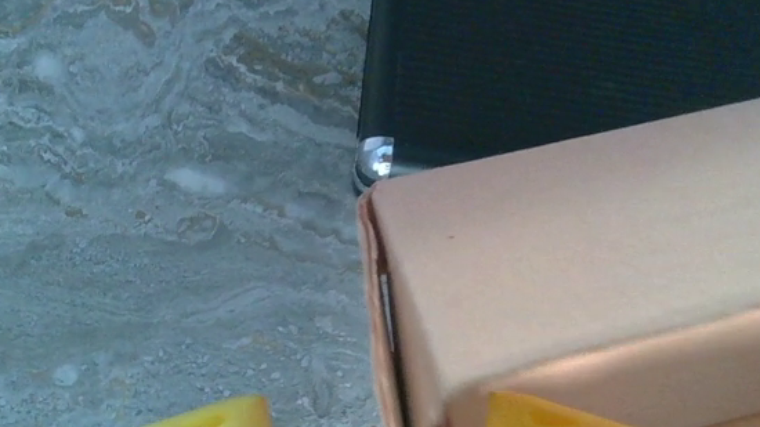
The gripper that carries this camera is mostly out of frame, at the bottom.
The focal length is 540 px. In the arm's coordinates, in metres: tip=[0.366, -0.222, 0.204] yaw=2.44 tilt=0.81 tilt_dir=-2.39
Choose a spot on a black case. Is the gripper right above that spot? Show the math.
Black case: at (543, 15)
Going straight down, the gripper lands at: (330, 423)
Offset right in the image ≈ 0.099 m
Offset up in the image ≈ 0.191 m
Image right, in the arm's axes = (cos(yaw), sin(yaw)) = (cos(2.44), sin(2.44)) = (-0.764, 0.645)
Image up, in the arm's axes = (-sin(yaw), cos(yaw)) = (-0.645, -0.764)
Move = offset right * image right + offset up * image up = 0.099 * (-0.764, 0.645) + 0.191 * (-0.645, -0.764) = (-0.199, -0.082) m
Goal = tip + move = (0.366, -0.222) + (-0.199, -0.082) = (0.167, -0.304) m
Distance to move = sqrt((-0.199)^2 + (-0.082)^2) = 0.215 m
Lined up (within 0.02 m)? 0.215 >= 0.02, so no
